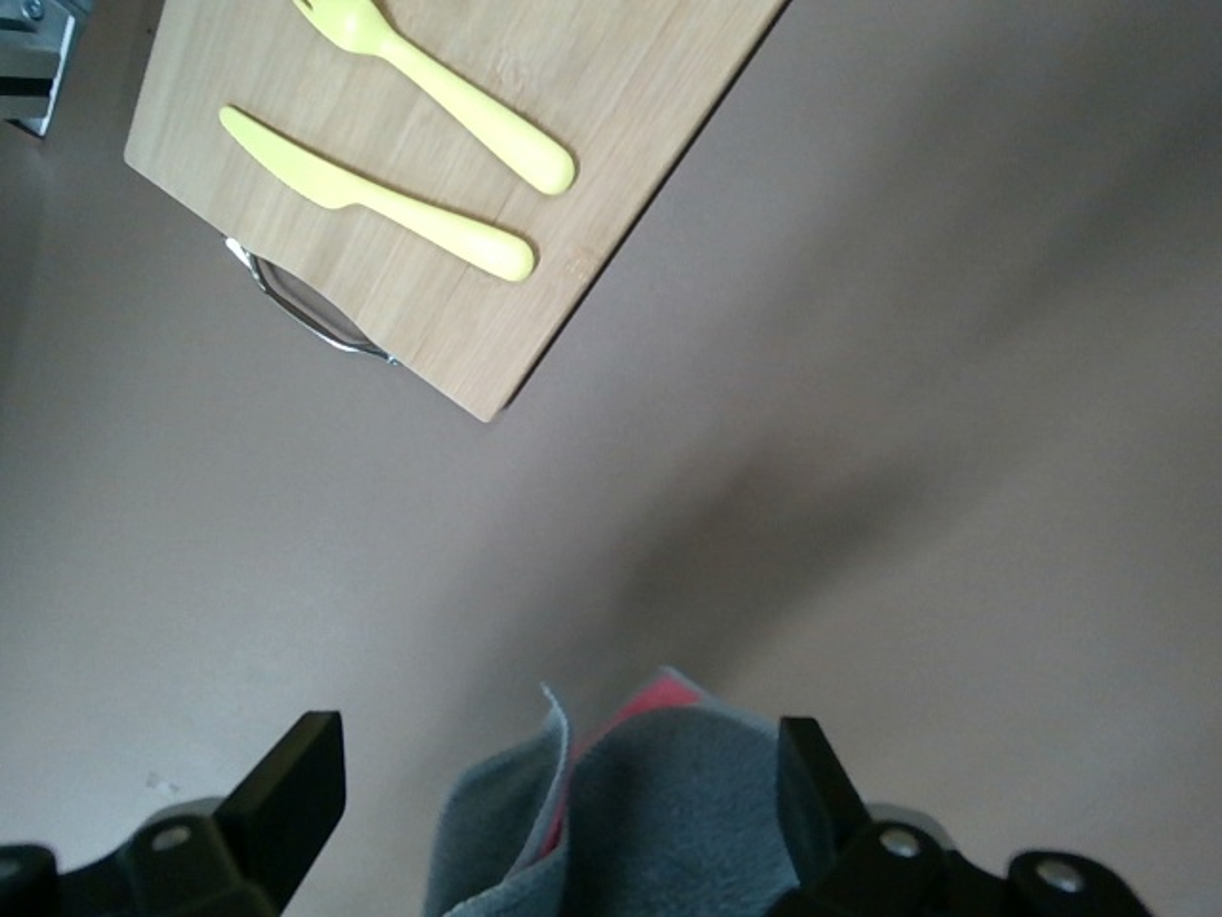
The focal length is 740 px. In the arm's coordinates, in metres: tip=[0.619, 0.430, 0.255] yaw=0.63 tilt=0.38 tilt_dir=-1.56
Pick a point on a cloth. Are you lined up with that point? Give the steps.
Cloth: at (611, 812)
Where the gripper would land: (698, 379)
Gap right in the image ~ 0.007 m, ignoring height (the point only appears left of the landing spot because of the viewpoint)
Gap up in the image ~ -0.033 m
Image right, in the arm's axes = (cos(yaw), sin(yaw)) = (cos(0.63), sin(0.63)) = (0.808, 0.589)
Image up, in the arm's axes = (-sin(yaw), cos(yaw)) = (-0.589, 0.808)
Move = gap right * image right + gap up * image up = 0.007 * (0.808, 0.589) + (-0.033) * (-0.589, 0.808) = (0.025, -0.023) m
Target = tip + move = (0.619, 0.430) + (0.025, -0.023) = (0.644, 0.407) m
Length of the move = sqrt(0.025**2 + (-0.023)**2) = 0.034 m
Lined up (within 0.02 m)? 0.034 >= 0.02, so no
